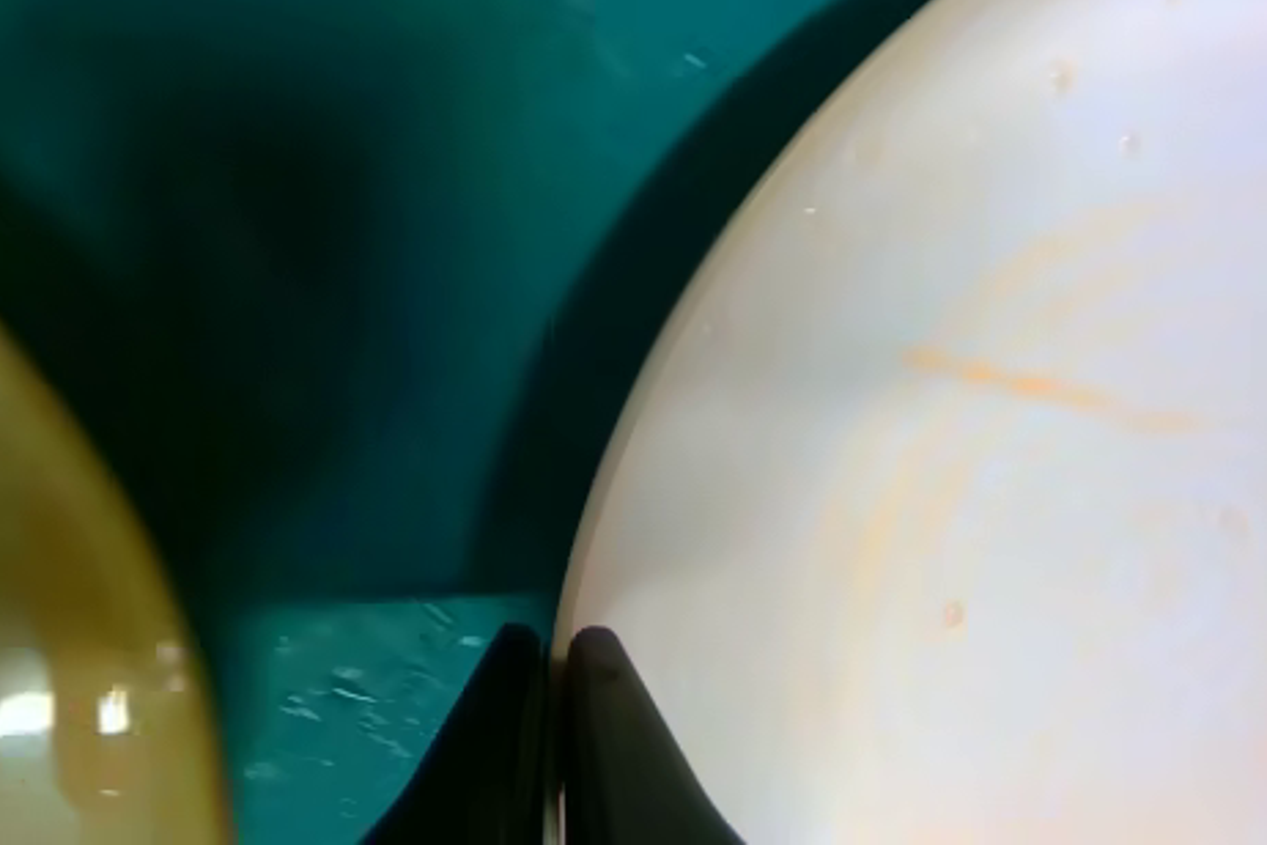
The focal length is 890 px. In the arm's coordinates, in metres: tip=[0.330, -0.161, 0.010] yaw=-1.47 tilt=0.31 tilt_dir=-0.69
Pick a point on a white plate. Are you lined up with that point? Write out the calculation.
White plate: at (999, 569)
Where the gripper would land: (525, 608)
Gap right in the image ≈ 0.068 m
Gap up in the image ≈ -0.003 m
Image right, in the arm's axes = (cos(yaw), sin(yaw)) = (cos(-1.47), sin(-1.47)) = (0.101, -0.995)
Image up, in the arm's axes = (-sin(yaw), cos(yaw)) = (0.995, 0.101)
Move = gap right × image right + gap up × image up = 0.068 × (0.101, -0.995) + (-0.003) × (0.995, 0.101) = (0.004, -0.068) m
Target = tip + move = (0.330, -0.161) + (0.004, -0.068) = (0.334, -0.229) m
Distance to move = √(0.004² + (-0.068)²) = 0.068 m
Lined up (within 0.02 m)? 0.068 ≥ 0.02, so no
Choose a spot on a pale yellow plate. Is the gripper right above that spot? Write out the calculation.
Pale yellow plate: at (47, 753)
Where the gripper would land: (525, 608)
Gap right in the image ≈ -0.054 m
Gap up in the image ≈ -0.010 m
Image right, in the arm's axes = (cos(yaw), sin(yaw)) = (cos(-1.47), sin(-1.47)) = (0.101, -0.995)
Image up, in the arm's axes = (-sin(yaw), cos(yaw)) = (0.995, 0.101)
Move = gap right × image right + gap up × image up = -0.054 × (0.101, -0.995) + (-0.010) × (0.995, 0.101) = (-0.015, 0.053) m
Target = tip + move = (0.330, -0.161) + (-0.015, 0.053) = (0.315, -0.108) m
Distance to move = √((-0.015)² + 0.053²) = 0.055 m
Lined up (within 0.02 m)? 0.055 ≥ 0.02, so no
